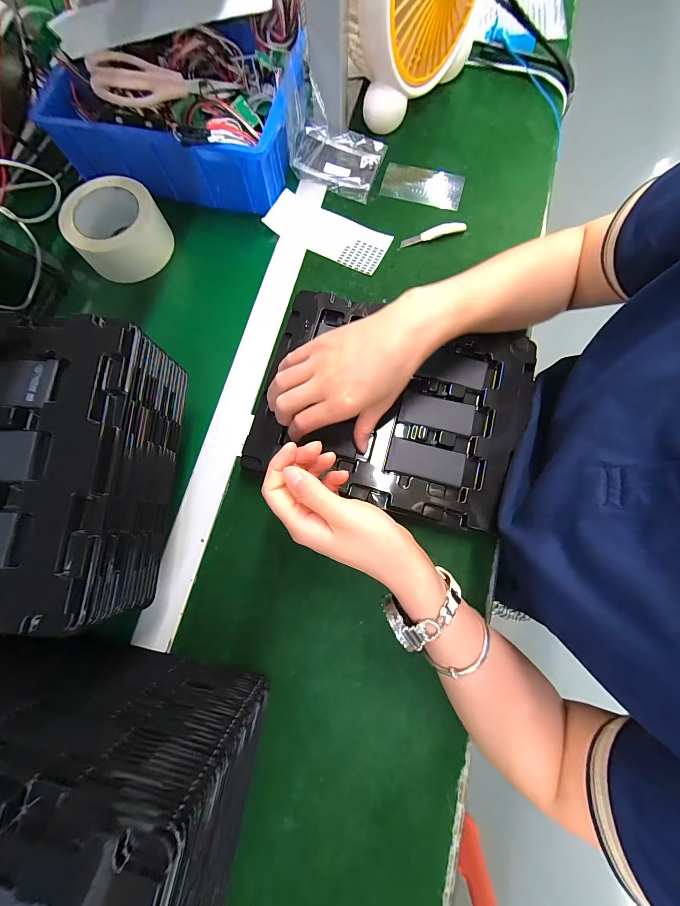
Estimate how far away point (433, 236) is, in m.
0.424
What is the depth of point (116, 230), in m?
0.386
